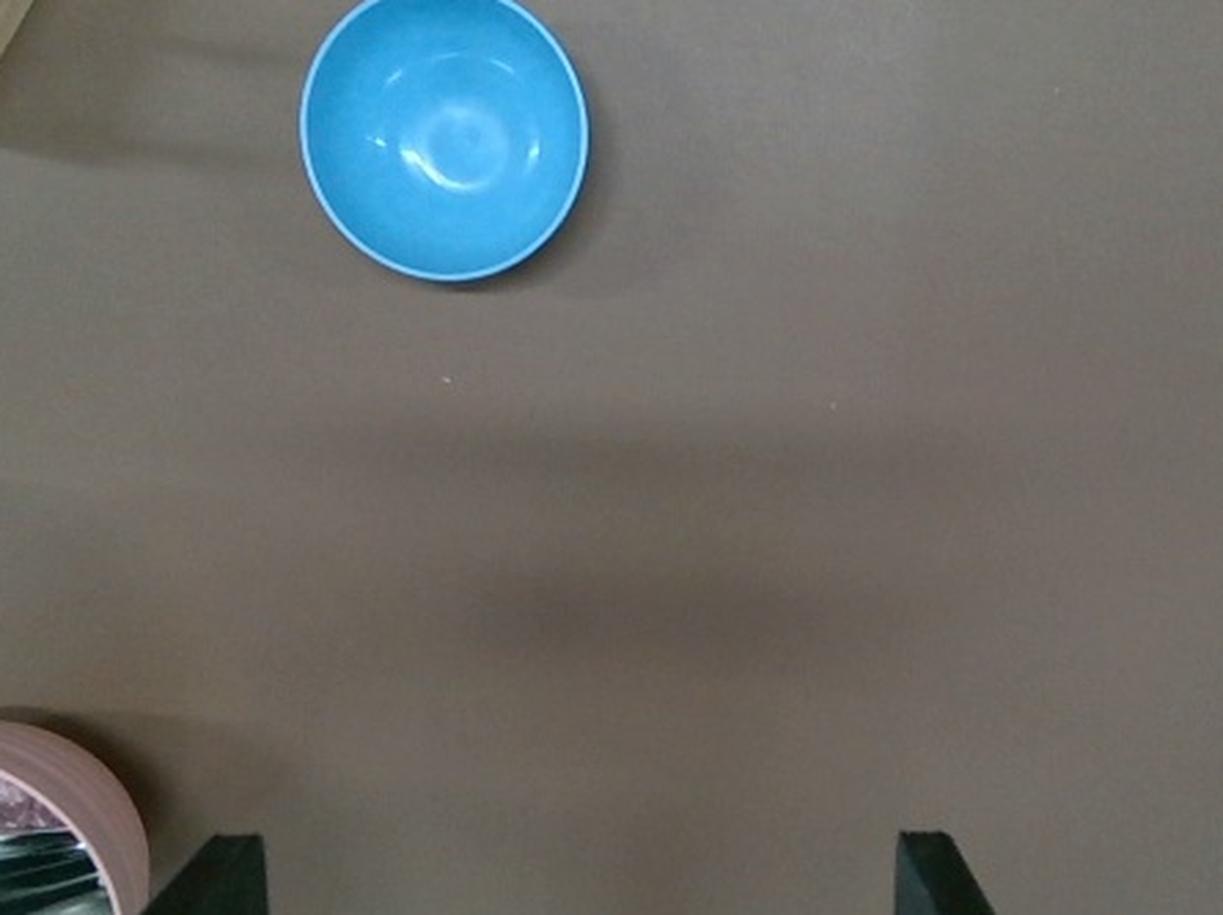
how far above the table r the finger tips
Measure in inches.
16.4
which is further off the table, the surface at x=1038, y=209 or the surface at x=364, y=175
surface at x=364, y=175
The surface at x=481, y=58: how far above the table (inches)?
0.8
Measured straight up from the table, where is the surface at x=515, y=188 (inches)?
0.7
